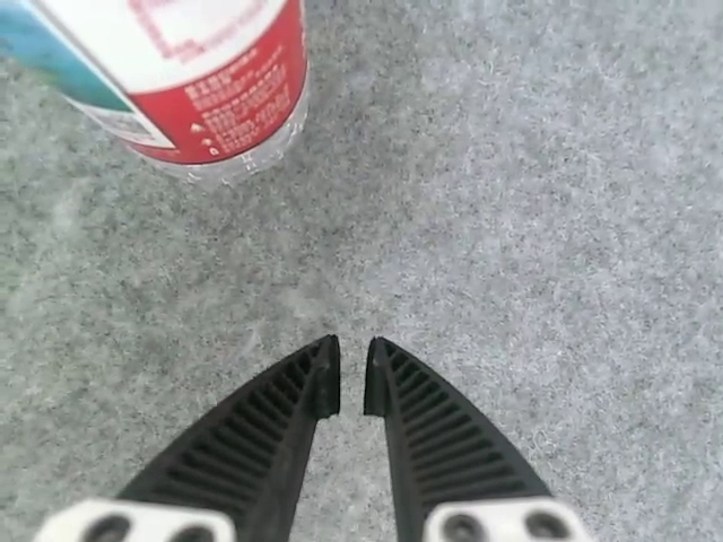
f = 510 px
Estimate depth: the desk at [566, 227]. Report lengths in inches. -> 7.6in.
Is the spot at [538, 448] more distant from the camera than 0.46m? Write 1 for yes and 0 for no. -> 0
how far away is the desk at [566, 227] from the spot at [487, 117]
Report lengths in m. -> The distance is about 0.051m.
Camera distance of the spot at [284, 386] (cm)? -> Maybe 11.2cm.
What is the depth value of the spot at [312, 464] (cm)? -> Looks like 18.3cm.
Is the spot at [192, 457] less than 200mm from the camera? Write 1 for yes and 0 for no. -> 1
